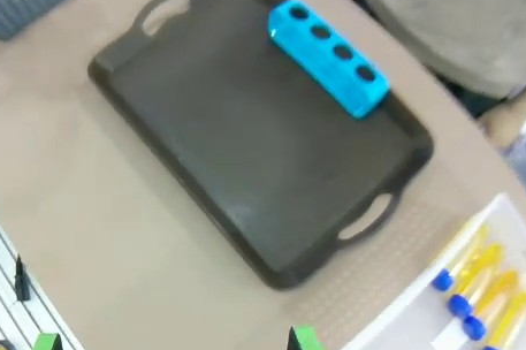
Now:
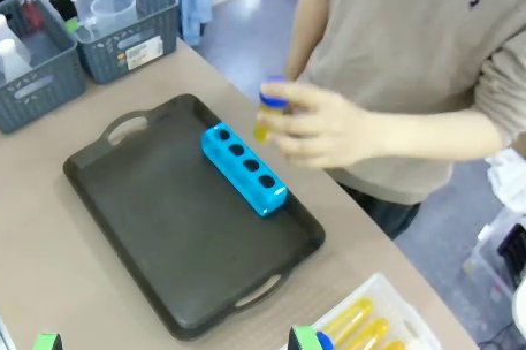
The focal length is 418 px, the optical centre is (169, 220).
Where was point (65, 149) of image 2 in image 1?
[86, 47]
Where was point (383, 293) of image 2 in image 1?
[507, 218]
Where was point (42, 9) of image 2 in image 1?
out of view
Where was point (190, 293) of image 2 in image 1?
[280, 223]
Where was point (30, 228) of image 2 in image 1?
[54, 157]
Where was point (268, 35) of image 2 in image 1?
out of view
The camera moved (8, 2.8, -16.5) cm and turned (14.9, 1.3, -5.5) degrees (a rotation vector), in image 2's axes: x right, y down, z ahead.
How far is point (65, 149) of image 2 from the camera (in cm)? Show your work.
In image 1: (86, 47)
Lens distortion: too large to triangulate
Estimated depth ~ 77.6 cm
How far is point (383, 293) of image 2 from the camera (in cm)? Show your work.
In image 1: (507, 218)
Lens distortion: too large to triangulate
Estimated depth ~ 53.2 cm
